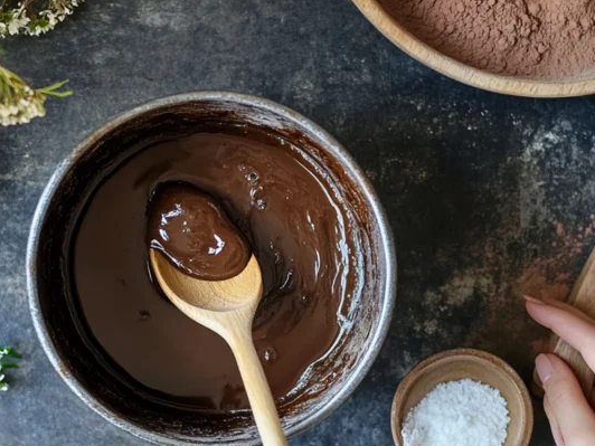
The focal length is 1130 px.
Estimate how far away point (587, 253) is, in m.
0.668
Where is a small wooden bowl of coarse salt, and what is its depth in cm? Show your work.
Location: (462, 418)
Endpoints: (394, 438), (528, 398)
Apparent span = √((528 - 394)² + (438 - 398)²) = 140 px
Real span ≈ 8.0 cm
Distance = focal length · real span / apparent span = 1130 · 8.0 / 140 = 64.6 cm
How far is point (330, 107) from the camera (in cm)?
66.2
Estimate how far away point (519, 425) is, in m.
0.652
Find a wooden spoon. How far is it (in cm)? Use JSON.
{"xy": [235, 331], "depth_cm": 59.3}
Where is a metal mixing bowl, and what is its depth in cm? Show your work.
Location: (90, 352)
Endpoints: (28, 284), (392, 256)
Apparent span = √((392 - 28)² + (284 - 256)²) = 365 px
Real span ≈ 19.8 cm
Distance = focal length · real span / apparent span = 1130 · 19.8 / 365 = 61.3 cm
